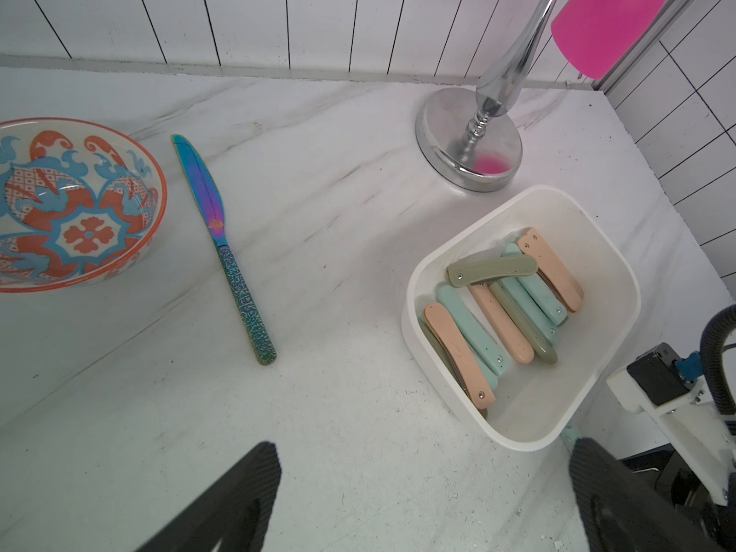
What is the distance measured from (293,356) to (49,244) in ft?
0.61

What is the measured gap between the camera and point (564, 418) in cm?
21.6

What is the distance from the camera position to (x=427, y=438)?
25.9cm

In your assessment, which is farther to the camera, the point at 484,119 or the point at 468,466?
the point at 484,119

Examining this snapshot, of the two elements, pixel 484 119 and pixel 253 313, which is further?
pixel 484 119

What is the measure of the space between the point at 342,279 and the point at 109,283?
173 mm

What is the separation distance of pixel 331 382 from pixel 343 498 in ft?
0.26

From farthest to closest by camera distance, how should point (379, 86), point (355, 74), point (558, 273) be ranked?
point (355, 74), point (379, 86), point (558, 273)

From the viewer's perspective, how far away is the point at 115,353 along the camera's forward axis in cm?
24.9

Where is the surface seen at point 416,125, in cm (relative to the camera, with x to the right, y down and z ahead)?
(6.4, -17.6, 38.5)

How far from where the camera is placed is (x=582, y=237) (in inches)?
12.42

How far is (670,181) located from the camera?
489 mm

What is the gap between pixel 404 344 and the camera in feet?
0.94

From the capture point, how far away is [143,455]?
22.9 cm

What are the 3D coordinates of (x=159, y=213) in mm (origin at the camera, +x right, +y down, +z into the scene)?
(-140, -40, 236)

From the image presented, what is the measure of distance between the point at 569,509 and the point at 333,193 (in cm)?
30.9

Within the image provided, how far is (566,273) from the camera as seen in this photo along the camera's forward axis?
33.3cm

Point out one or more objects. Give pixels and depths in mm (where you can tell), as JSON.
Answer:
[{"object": "iridescent table knife", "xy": [224, 249], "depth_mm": 285}, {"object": "storage box", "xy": [572, 377]}]
